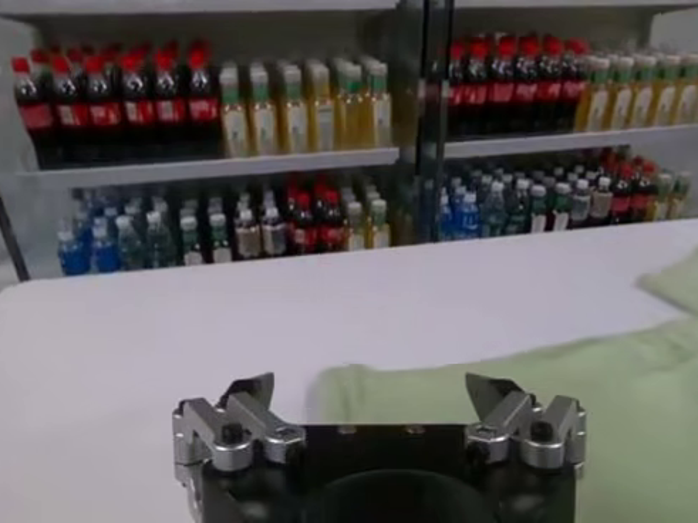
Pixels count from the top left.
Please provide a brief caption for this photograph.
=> A robotic gripper faces a white table with a green cloth, with shelves of bottled drinks behind it.
Of the spot at pixel 142,267 and the spot at pixel 577,243, which sits deeper in the scene?
=> the spot at pixel 142,267
Say the depth of the spot at pixel 222,226. Use cm.
=> roughly 120.5 centimeters
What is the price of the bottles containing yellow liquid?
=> The price of those bottles cannot be determined from the photograph.
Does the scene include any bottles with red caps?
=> Yes, there are bottles with red caps on the shelves.
The spot at pixel 201,184: less than 200 centimeters from camera? Yes or no?
=> yes
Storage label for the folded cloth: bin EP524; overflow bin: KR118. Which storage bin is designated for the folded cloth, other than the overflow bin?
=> Bin EP524
